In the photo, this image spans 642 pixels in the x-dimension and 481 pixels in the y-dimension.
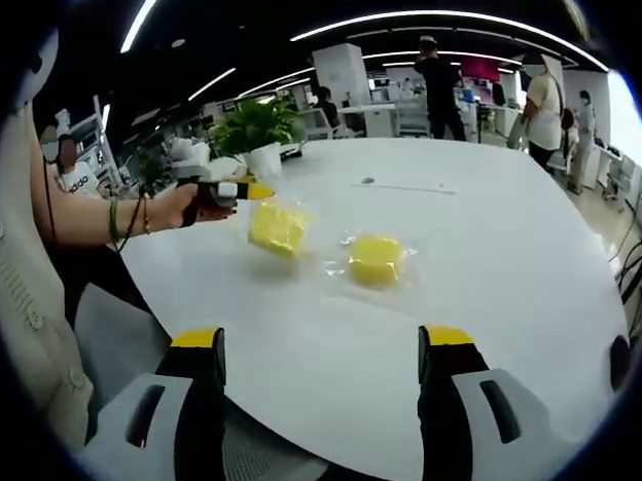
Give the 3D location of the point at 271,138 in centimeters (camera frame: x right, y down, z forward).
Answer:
(-19.0, -38.7, 74.4)

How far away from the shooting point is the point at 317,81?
14.425ft

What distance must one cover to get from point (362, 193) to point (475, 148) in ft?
2.203

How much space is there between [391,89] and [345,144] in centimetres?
477.5

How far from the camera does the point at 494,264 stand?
272 mm

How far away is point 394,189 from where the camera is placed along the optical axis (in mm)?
535

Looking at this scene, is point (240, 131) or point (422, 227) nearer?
point (422, 227)

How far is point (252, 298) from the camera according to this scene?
1.115 ft

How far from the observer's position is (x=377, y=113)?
267.3 cm

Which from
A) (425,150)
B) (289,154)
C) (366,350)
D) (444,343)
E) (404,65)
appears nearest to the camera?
(444,343)

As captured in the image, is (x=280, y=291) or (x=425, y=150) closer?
(x=280, y=291)

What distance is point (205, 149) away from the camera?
313 millimetres

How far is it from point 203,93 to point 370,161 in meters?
6.129

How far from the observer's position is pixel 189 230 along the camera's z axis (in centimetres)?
61.5

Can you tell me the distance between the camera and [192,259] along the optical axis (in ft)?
1.555

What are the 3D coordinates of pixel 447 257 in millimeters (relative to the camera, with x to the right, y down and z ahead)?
(209, 29, 317)

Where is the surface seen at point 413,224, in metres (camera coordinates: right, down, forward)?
(0.183, -0.031, 0.404)

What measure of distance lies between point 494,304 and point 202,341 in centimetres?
33.0

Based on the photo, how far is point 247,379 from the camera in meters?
0.224

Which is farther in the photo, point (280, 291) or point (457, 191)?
point (457, 191)

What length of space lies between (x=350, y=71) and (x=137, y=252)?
5.515m

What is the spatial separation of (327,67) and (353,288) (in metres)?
5.756

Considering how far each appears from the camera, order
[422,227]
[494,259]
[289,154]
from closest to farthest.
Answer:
[494,259] < [422,227] < [289,154]
